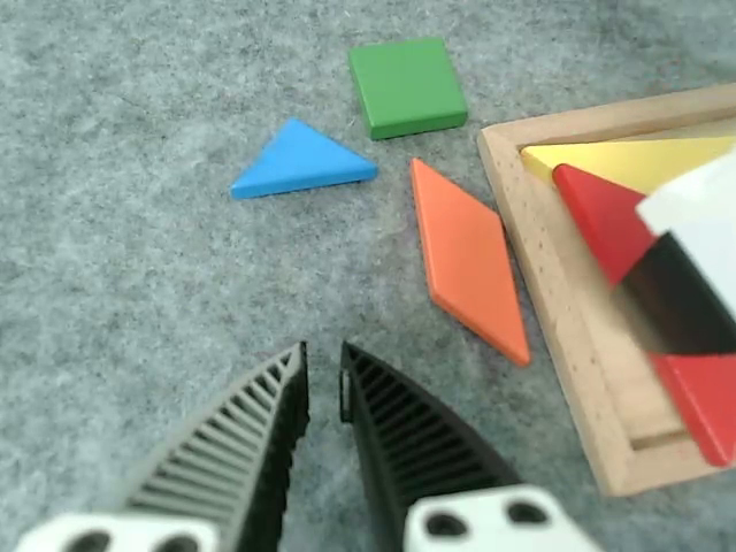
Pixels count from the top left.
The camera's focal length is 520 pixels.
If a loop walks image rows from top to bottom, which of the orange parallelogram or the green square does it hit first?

the green square

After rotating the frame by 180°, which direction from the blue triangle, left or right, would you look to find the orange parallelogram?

left

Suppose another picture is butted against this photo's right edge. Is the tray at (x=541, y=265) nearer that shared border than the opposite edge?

yes

